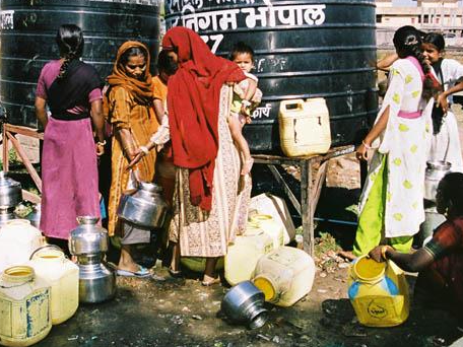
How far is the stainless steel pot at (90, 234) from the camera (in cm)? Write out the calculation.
Edge pixels: (88, 216), (88, 256)
True span ≈ 27.1 cm
Span in the image = 256 − 216 = 40 px
Focal length ≈ 620 px
Distance from the camera = focal length × true span ÷ span in the image = 620 × 27.1 ÷ 40 = 420.1 cm
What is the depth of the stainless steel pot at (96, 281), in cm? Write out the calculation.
Edge pixels: (95, 257), (95, 304)
True span ≈ 32.2 cm
Span in the image = 304 − 257 = 47 px
Distance from the camera = focal length × true span ÷ span in the image = 620 × 32.2 ÷ 47 = 424.8 cm
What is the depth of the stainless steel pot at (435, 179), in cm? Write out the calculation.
Edge pixels: (439, 161), (434, 202)
True span ≈ 34.0 cm
Span in the image = √((439 − 434)² + (202 − 161)²) = 41 px
Distance from the camera = focal length × true span ÷ span in the image = 620 × 34.0 ÷ 41 = 514.1 cm
